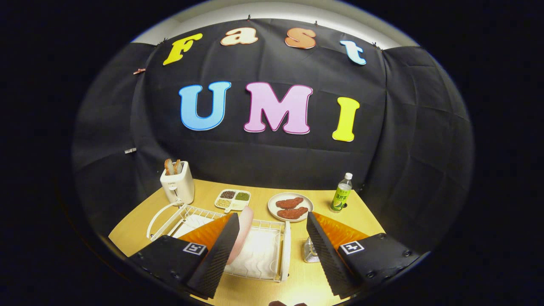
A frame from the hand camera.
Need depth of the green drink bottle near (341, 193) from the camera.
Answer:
Depth: 49.9 cm.
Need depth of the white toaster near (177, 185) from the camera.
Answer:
Depth: 45.8 cm.
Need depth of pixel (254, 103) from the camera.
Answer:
Depth: 64.2 cm.
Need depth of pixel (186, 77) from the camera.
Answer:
Depth: 53.2 cm.
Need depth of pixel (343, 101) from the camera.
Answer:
Depth: 66.8 cm.
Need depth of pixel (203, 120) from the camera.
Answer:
Depth: 65.0 cm.
